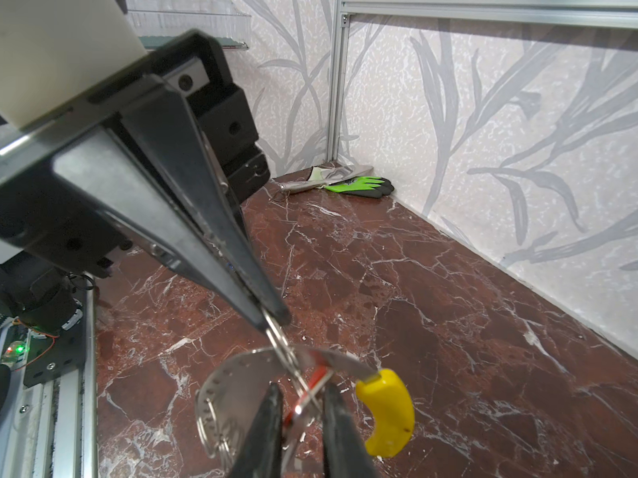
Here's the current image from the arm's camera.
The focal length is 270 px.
In camera coordinates, the spot at pixel (x=540, y=236) has a depth of 536 mm.
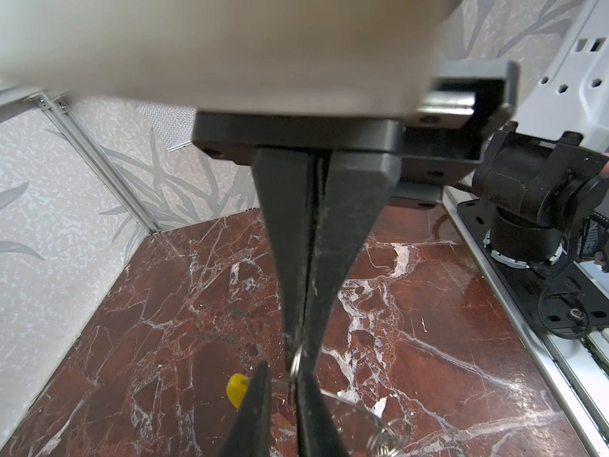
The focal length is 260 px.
In camera coordinates, the spot at pixel (x=483, y=237) has a depth of 368 mm.
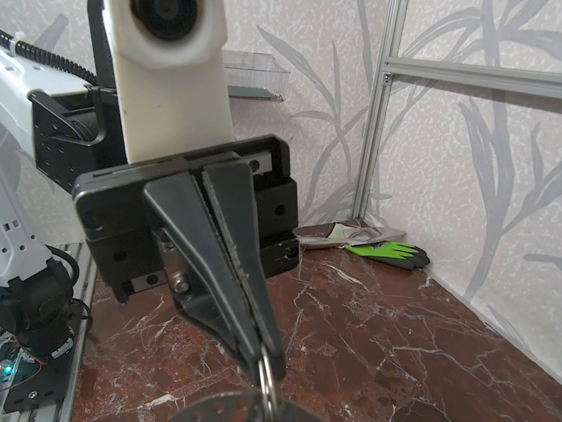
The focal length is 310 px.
In camera coordinates, the spot at pixel (x=70, y=407) has a depth of 398 mm.
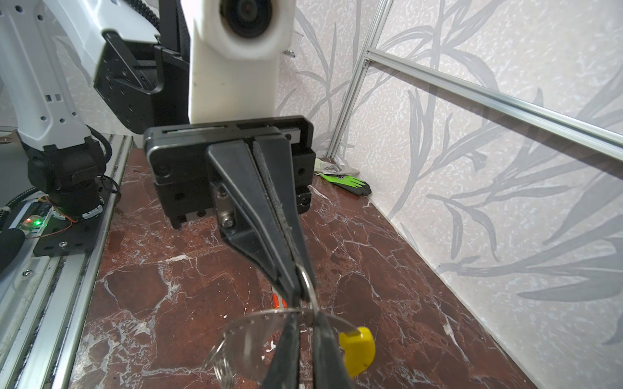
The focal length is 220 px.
In camera coordinates, the spot at pixel (x=475, y=328) has a depth of 481 mm.
